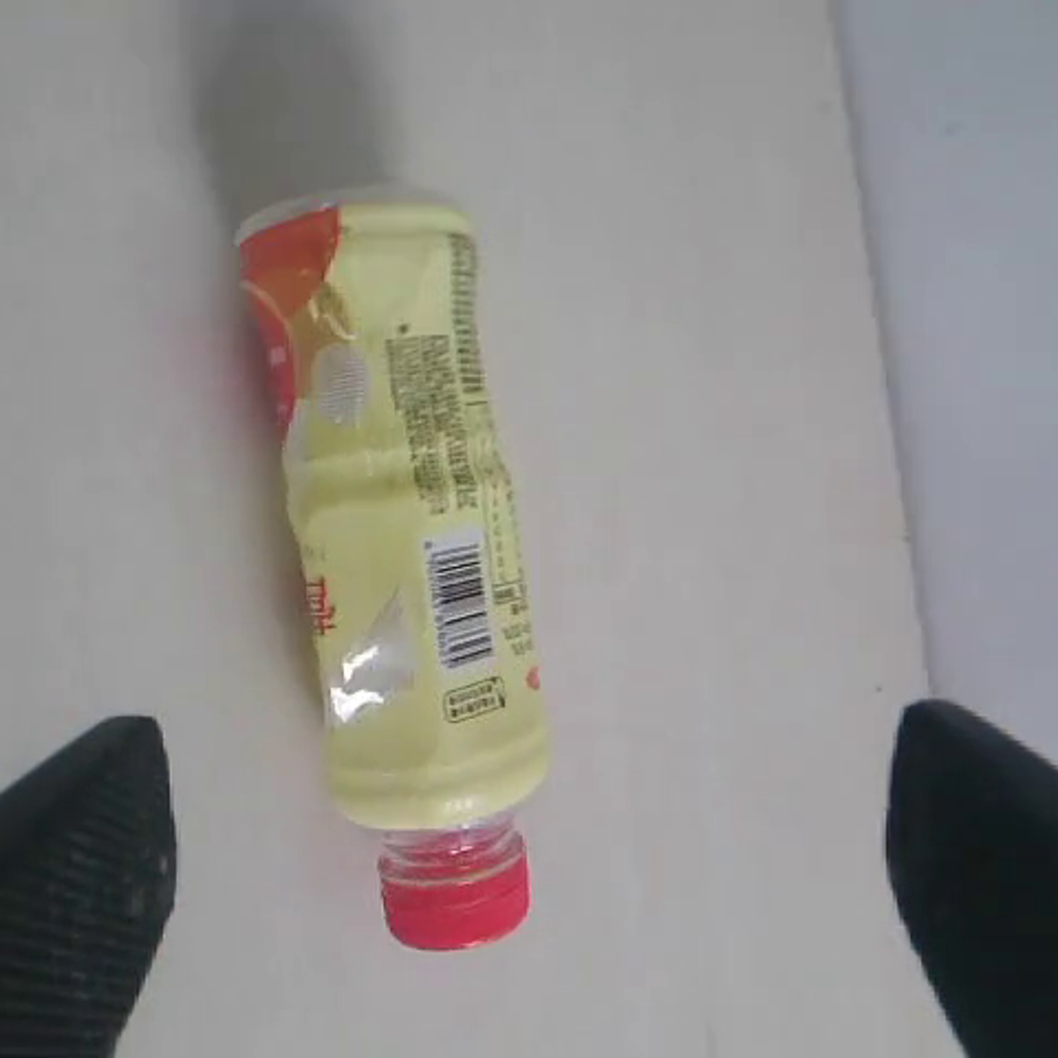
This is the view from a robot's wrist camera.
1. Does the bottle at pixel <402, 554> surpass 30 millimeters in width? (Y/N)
Y.
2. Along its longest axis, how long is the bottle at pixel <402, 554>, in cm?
Roughly 19.4 centimeters at its longest.
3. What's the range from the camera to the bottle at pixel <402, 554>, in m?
It's about 0.271 meters away.
